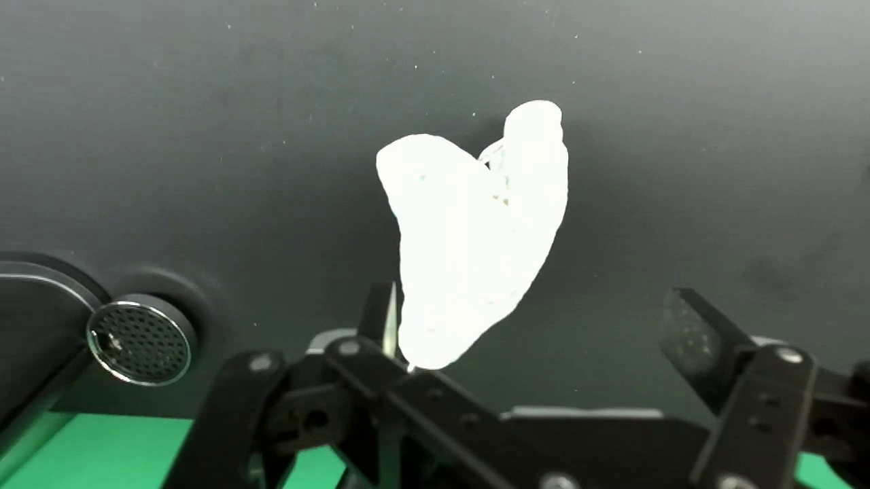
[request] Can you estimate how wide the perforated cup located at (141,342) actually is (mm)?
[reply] About 93 mm.
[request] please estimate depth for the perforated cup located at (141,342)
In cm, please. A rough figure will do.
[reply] About 45 cm.
